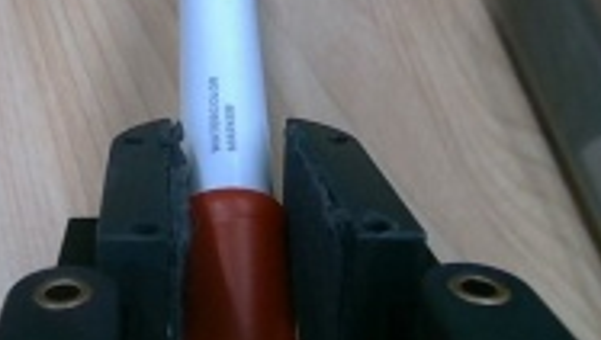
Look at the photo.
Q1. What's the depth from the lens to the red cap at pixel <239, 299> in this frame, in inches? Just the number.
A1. 3.6

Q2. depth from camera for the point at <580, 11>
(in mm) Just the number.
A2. 161

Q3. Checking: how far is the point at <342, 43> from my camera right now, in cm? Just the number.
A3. 17.2

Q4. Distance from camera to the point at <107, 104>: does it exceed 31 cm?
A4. No.

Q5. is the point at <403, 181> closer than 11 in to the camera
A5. Yes.

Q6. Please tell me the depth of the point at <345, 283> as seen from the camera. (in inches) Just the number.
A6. 3.1

